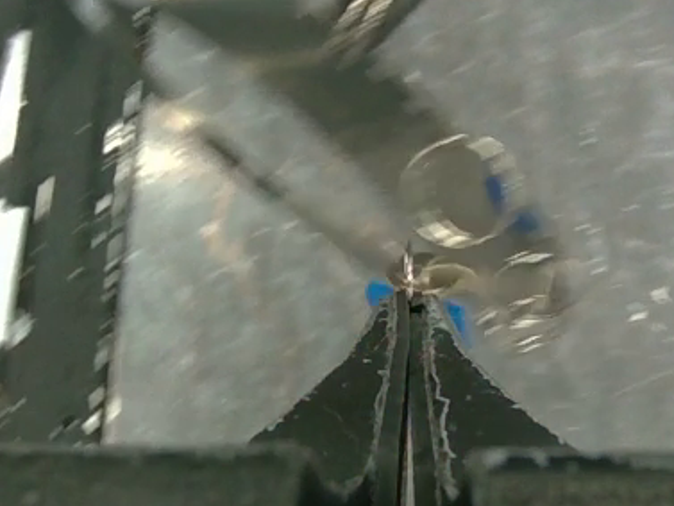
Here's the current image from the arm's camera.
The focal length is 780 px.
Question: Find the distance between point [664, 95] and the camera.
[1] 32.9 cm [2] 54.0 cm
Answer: [2] 54.0 cm

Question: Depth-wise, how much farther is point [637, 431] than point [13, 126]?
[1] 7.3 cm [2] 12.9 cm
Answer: [1] 7.3 cm

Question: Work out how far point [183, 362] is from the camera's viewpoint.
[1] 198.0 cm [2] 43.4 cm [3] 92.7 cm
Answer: [2] 43.4 cm

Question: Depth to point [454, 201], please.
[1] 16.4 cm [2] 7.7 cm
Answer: [1] 16.4 cm

